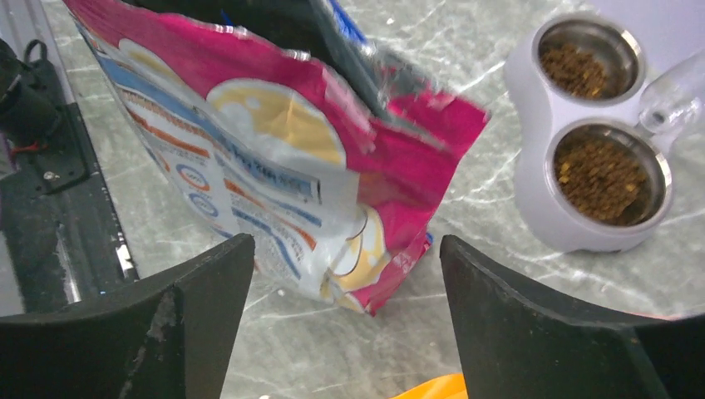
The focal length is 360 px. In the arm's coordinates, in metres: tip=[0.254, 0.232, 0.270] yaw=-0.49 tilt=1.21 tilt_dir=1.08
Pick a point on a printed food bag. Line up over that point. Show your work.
Printed food bag: at (307, 139)
Spot straight below the gripper: (348, 253)
Offset right in the image ≈ -0.011 m
Offset up in the image ≈ 0.028 m
Image right, in the arm's axes = (cos(yaw), sin(yaw)) = (cos(-0.49), sin(-0.49)) = (0.882, -0.471)
Image up, in the arm's axes = (-sin(yaw), cos(yaw)) = (0.471, 0.882)
Move = offset right × image right + offset up × image up = -0.011 × (0.882, -0.471) + 0.028 × (0.471, 0.882) = (0.003, 0.030) m
Goal = tip + move = (0.254, 0.232) + (0.003, 0.030) = (0.257, 0.262) m
Length of the move = √(0.003² + 0.030²) = 0.030 m
Lined up before moving (within 0.02 m)? 0.030 ≥ 0.02, so no
